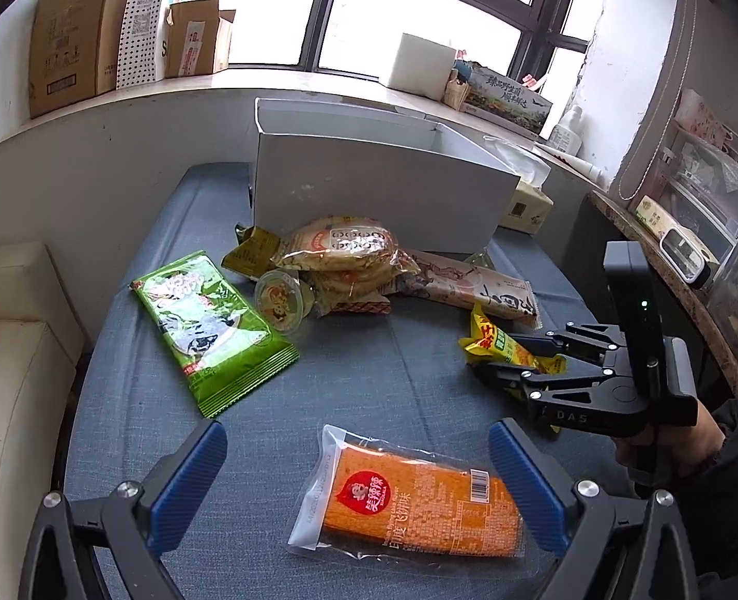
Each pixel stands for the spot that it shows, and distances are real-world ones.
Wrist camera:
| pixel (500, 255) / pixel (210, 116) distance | 48.1 cm |
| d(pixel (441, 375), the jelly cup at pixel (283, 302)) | 13.2 cm |
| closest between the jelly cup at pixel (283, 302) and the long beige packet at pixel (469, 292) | The jelly cup |
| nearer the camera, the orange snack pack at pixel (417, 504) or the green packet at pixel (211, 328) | The orange snack pack |
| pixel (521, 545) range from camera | 14.6 cm |
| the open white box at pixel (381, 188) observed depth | 28.7 cm |
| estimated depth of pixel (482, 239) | 38.1 cm |
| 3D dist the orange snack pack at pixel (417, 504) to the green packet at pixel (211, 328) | 17.5 cm |
